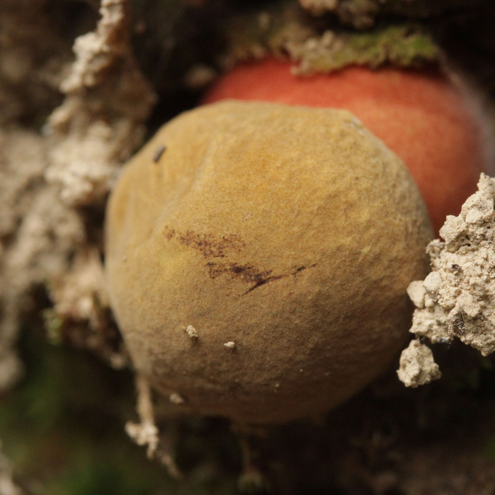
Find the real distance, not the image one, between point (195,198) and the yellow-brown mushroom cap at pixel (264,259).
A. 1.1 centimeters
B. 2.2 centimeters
A. 1.1 centimeters
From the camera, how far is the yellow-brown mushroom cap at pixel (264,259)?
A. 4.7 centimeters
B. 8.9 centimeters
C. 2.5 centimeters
B. 8.9 centimeters
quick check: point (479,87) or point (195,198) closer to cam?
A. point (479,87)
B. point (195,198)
B. point (195,198)
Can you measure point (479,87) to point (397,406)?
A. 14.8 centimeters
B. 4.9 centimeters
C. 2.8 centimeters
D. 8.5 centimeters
B. 4.9 centimeters
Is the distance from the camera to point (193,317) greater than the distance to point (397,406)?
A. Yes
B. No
B. No
